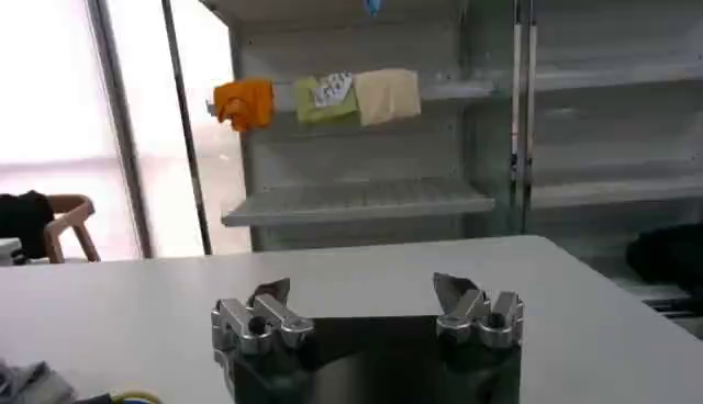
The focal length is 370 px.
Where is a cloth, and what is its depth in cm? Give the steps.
Pixel: (387, 87)
Edges: (358, 100), (417, 89)
Apparent span = √((417 - 358)² + (100 - 89)²) = 60 px
Physical span ≈ 18.5 cm
Distance = focal length · physical span / apparent span = 370 · 18.5 / 60 = 114.1 cm
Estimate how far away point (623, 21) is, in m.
1.385
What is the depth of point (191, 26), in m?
1.633
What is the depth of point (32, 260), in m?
1.661
